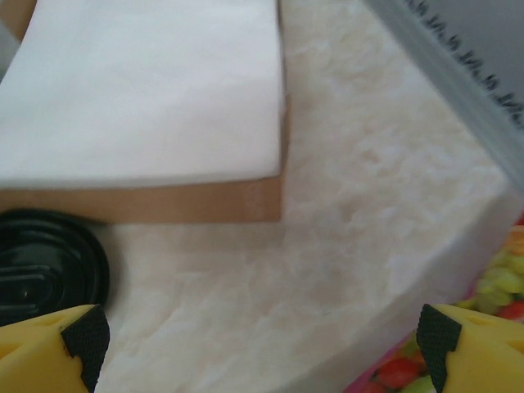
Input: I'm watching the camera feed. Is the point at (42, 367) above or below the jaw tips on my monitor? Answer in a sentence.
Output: The point at (42, 367) appears below the jaw tips in the 2D image.
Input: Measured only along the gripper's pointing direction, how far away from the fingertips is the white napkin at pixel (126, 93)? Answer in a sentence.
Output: The white napkin at pixel (126, 93) lies ahead of the gripper tips, along the gripper axis, by 15.7 centimeters.
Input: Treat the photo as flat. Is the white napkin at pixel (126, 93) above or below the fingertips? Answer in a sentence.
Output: The white napkin at pixel (126, 93) appears above the fingertips in the photo.
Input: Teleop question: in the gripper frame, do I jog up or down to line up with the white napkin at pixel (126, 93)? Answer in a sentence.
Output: In the end effector's frame, the vertical direction toward the white napkin at pixel (126, 93) is up.
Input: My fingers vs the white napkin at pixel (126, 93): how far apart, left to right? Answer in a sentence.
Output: The lateral offset of the white napkin at pixel (126, 93) from the gripper fingertips is 9.2 centimeters to the left.
